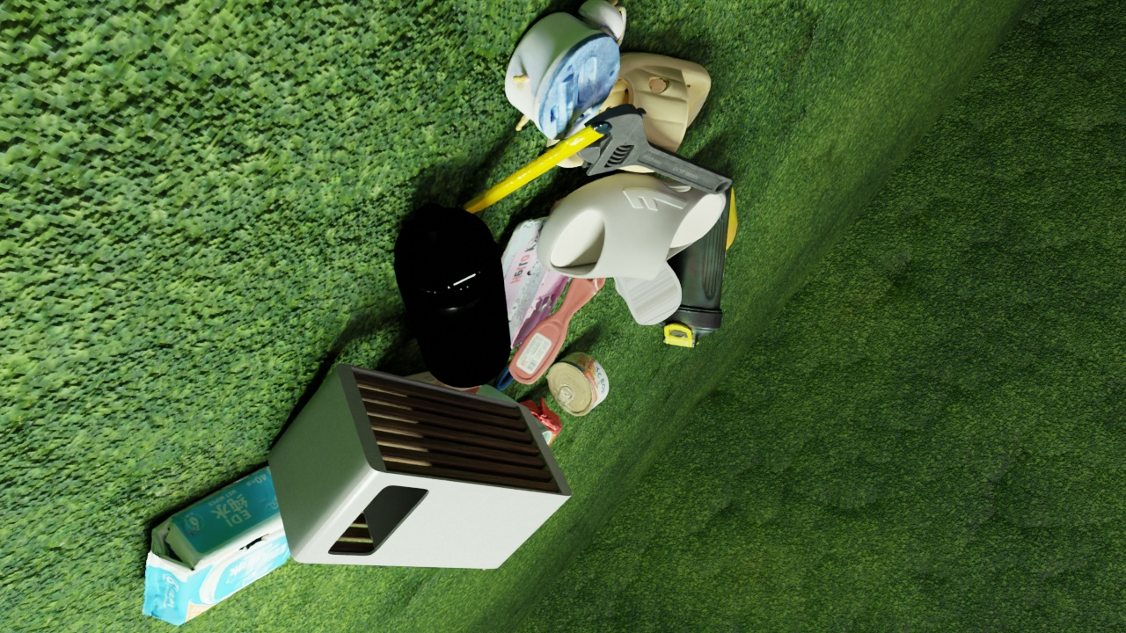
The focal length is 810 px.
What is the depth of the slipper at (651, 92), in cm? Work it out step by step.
Edges: (620, 56), (709, 91)
True span across the line of sight: about 9.3 cm
Span in pixels = sqrt((709 - 620)^2 + (91 - 56)^2) = 96 px
Depth = focal length * true span / span in pixels = 810 * 9.3 / 96 = 78.5 cm
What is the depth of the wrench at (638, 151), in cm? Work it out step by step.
Edges: (579, 155), (729, 179)
True span across the line of sight: about 14.2 cm
Span in pixels = sqrt((729 - 579)^2 + (179 - 155)^2) = 152 px
Depth = focal length * true span / span in pixels = 810 * 14.2 / 152 = 75.7 cm
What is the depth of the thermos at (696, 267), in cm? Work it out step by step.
Edges: (729, 190), (705, 334)
True span across the line of sight: about 19.4 cm
Span in pixels = sqrt((729 - 705)^2 + (334 - 190)^2) = 146 px
Depth = focal length * true span / span in pixels = 810 * 19.4 / 146 = 107.6 cm
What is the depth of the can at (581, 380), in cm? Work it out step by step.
Edges: (555, 362), (590, 411)
True span across the line of sight: about 8.8 cm
Span in pixels = sqrt((590 - 555)^2 + (411 - 362)^2) = 60 px
Depth = focal length * true span / span in pixels = 810 * 8.8 / 60 = 118.8 cm
